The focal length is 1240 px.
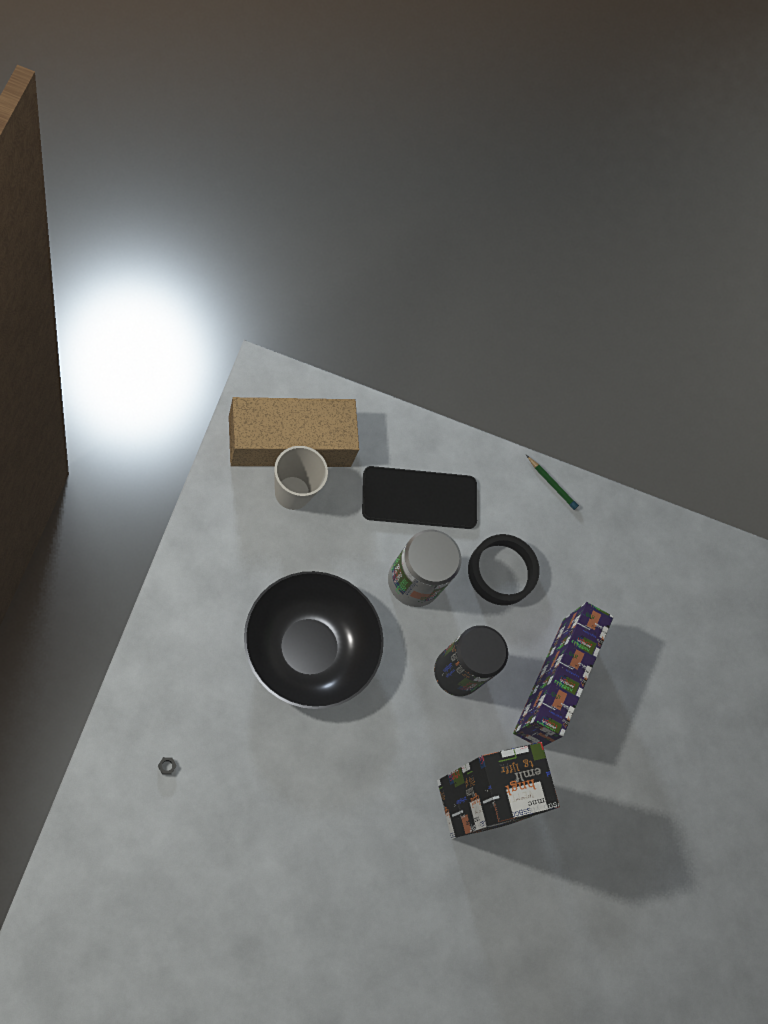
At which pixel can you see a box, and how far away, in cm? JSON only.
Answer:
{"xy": [292, 427], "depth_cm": 163.1}

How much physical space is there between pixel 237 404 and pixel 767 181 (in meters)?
1.983

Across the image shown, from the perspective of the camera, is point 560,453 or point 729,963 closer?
point 729,963

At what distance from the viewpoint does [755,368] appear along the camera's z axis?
9.499 feet

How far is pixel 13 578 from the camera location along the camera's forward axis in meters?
2.301

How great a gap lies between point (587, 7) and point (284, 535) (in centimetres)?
211.2

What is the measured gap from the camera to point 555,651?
1.627 meters

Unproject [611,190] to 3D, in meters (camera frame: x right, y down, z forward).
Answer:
(0.547, -0.773, 2.984)

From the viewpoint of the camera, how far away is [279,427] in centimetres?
162.7

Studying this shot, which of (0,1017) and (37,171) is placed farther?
(37,171)

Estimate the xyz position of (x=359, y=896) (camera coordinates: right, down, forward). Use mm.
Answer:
(-30, 468, 1510)

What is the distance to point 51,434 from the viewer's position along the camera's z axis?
2159mm

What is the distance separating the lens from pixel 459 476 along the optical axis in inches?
67.65

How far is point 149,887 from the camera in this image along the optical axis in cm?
146.5

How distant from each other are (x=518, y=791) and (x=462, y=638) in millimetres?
216

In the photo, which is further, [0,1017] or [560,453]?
[560,453]

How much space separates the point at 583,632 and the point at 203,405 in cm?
123.5

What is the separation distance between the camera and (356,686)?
1.564 metres
